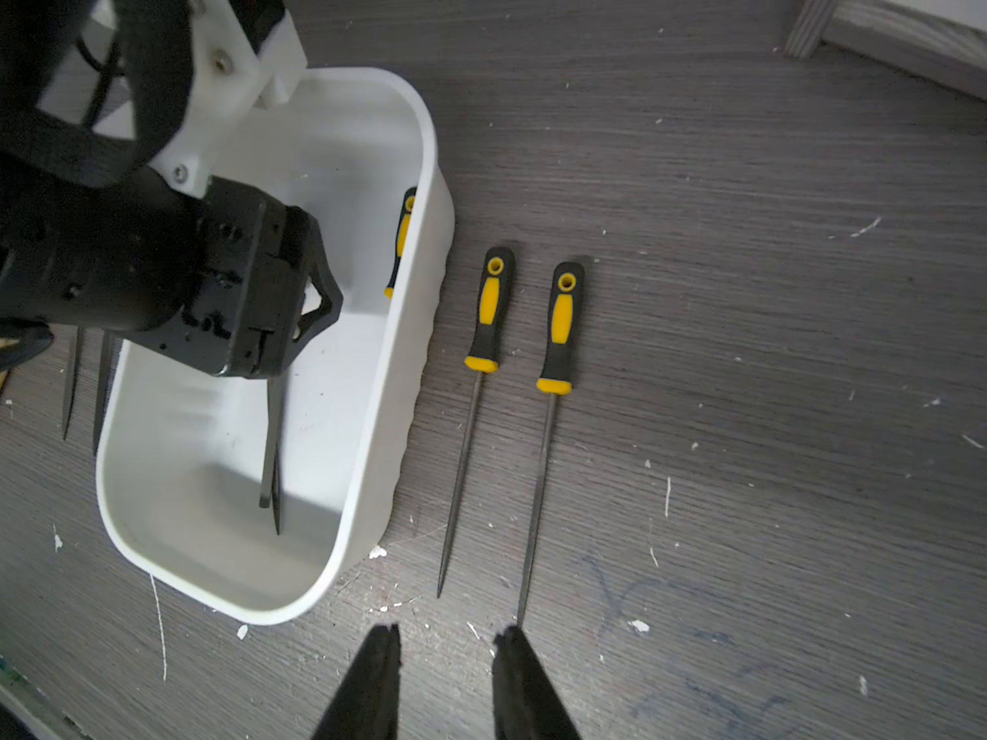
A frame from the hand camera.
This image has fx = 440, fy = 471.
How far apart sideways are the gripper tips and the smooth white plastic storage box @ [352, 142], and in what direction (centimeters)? Left: 5.9 cm.
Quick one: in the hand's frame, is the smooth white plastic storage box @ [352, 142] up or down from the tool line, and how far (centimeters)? Up: 9.6 cm.
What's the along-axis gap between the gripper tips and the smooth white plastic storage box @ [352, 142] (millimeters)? 218 mm.
